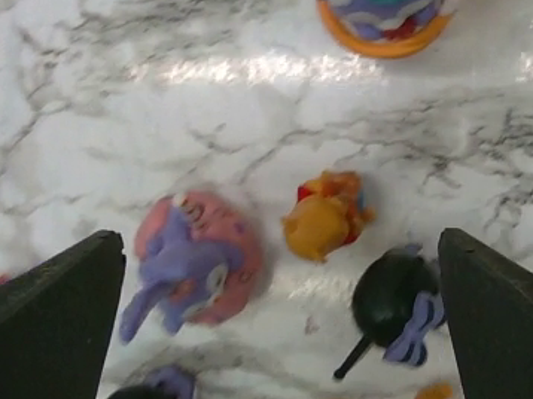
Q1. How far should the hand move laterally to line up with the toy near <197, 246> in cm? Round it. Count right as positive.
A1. -4

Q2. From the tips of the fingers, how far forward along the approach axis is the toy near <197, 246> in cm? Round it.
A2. 5

